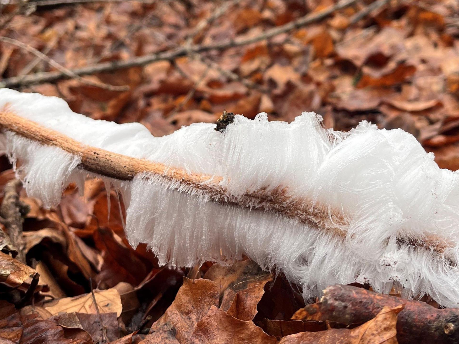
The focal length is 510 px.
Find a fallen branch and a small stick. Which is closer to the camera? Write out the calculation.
Fallen branch: at (14, 217), depth ≈ 27.9 cm
Small stick: at (59, 65), depth ≈ 44.7 cm
Compare the depths: 27.9 < 44.7
Closer to the camera: fallen branch
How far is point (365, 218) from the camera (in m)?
0.20
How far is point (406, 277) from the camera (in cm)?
19.8
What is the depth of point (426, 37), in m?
0.50
